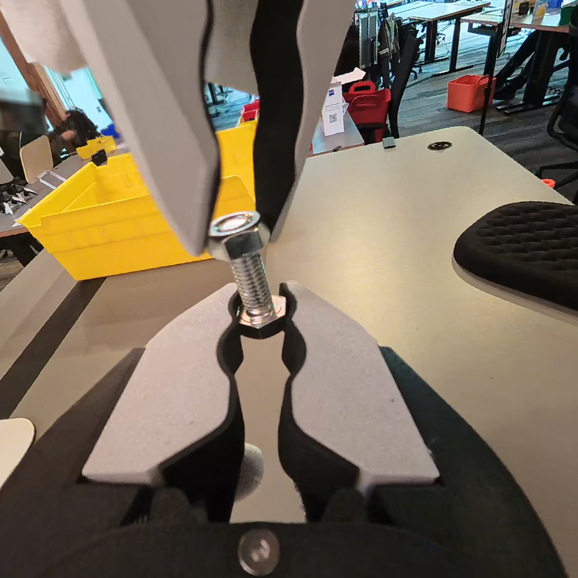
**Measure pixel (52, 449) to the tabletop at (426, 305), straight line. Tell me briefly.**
Approximately 30.8 cm.

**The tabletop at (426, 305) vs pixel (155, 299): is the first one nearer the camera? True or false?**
true

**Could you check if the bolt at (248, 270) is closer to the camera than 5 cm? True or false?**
false

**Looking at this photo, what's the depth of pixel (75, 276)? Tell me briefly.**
That's 45.5 cm.

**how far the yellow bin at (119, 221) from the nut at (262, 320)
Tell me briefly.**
It's about 35.9 cm.

